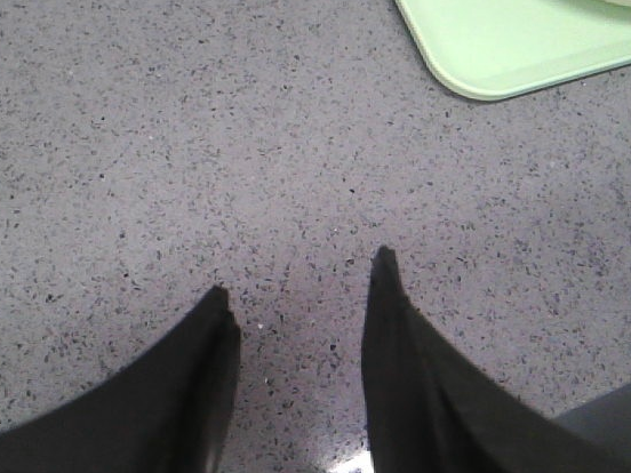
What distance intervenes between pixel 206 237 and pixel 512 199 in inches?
6.22

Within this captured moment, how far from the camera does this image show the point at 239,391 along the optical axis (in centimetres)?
24.8

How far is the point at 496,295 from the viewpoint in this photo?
0.900 ft

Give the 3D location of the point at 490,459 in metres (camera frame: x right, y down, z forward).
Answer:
(0.020, 0.025, 0.067)

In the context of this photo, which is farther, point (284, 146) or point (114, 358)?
point (284, 146)

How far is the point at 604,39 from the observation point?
0.331 m

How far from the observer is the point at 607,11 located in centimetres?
33.9

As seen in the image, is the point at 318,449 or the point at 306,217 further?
the point at 306,217

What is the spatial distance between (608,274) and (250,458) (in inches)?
7.58

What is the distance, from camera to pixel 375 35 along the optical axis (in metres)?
0.321

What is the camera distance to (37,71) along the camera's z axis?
291 millimetres

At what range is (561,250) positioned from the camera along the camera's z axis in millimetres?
285

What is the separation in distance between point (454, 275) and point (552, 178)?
80 mm

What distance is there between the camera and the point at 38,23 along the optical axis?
0.301 metres

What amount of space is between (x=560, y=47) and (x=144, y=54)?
0.783ft

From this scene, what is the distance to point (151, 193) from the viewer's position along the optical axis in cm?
27.5

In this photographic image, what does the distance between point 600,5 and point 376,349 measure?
0.321 m

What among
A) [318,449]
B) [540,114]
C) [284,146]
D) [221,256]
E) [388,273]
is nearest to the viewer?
[388,273]

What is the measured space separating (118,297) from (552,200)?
0.727 feet

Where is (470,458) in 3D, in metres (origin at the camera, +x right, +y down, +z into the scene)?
(0.019, 0.027, 0.071)

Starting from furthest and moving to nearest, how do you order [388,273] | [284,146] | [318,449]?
[284,146], [318,449], [388,273]

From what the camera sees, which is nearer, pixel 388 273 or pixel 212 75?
pixel 388 273

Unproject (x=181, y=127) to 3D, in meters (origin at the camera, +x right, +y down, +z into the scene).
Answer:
(-0.070, -0.057, 0.289)
